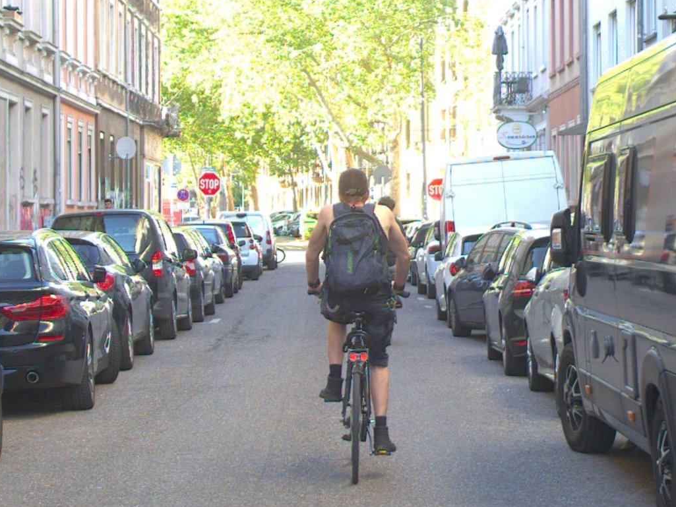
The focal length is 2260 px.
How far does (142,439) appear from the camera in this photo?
51.7 ft

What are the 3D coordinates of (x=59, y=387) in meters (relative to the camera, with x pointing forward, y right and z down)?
(17.87, -2.20, 1.05)

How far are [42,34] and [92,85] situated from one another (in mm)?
8039

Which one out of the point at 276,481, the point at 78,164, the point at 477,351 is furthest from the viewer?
the point at 78,164

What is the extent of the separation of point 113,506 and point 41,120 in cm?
3340

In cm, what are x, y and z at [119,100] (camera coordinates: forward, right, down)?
(5929, -572, -398)

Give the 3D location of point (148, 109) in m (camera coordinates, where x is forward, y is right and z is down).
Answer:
(66.57, -5.58, -4.22)

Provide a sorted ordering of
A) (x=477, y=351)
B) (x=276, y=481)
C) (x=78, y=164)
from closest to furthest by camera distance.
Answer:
(x=276, y=481) → (x=477, y=351) → (x=78, y=164)

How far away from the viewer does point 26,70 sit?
42628mm

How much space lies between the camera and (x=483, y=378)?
2133 cm

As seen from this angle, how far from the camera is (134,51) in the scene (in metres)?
64.1

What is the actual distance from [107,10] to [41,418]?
40.8 m

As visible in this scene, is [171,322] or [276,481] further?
[171,322]

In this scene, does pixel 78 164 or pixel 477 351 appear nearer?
pixel 477 351

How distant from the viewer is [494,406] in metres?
18.3

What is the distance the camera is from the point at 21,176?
42189mm

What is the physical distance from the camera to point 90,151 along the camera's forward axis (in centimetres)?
5387

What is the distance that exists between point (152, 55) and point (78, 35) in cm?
1916

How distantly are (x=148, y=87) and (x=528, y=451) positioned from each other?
53.4 metres

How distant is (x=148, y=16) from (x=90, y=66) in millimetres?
14327

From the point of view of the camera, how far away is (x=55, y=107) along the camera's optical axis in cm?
4723

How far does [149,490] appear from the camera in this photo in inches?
499

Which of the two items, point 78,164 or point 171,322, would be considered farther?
point 78,164
